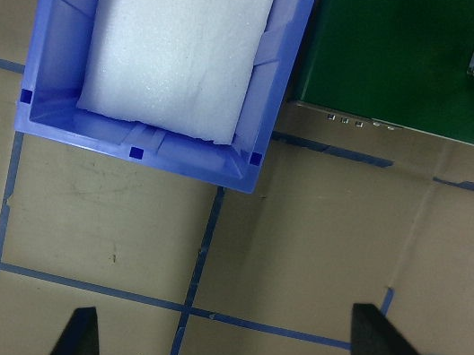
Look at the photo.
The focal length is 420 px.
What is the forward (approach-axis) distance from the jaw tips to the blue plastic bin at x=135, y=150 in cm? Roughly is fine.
In the gripper's forward direction, the gap from the tips to the blue plastic bin at x=135, y=150 measures 18 centimetres.
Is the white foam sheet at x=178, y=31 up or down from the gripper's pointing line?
For pointing at the white foam sheet at x=178, y=31, the required vertical shift in the gripper's own frame is up.
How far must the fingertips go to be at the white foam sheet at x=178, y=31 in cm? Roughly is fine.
From the end effector fingertips to the white foam sheet at x=178, y=31 it is 32 centimetres.
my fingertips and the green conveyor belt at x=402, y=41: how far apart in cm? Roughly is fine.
The distance separating the green conveyor belt at x=402, y=41 from the fingertips is 33 centimetres.
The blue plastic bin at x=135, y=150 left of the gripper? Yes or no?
Yes
